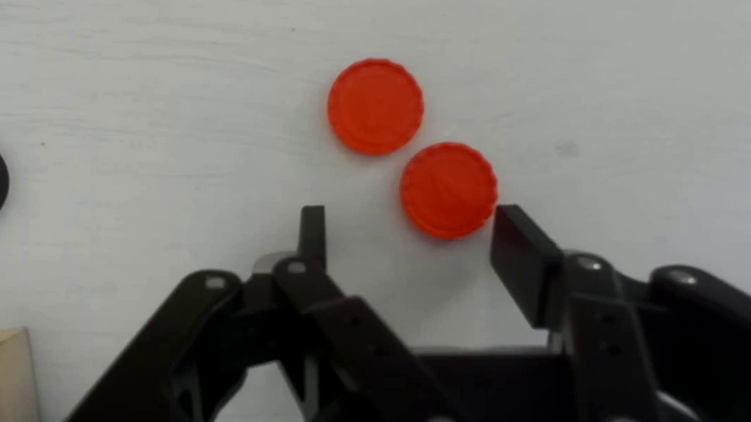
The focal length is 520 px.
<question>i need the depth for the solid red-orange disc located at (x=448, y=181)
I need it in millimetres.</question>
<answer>I'd estimate 168 mm.</answer>
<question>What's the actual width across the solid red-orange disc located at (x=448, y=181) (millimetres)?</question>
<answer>Probably around 31 mm.</answer>
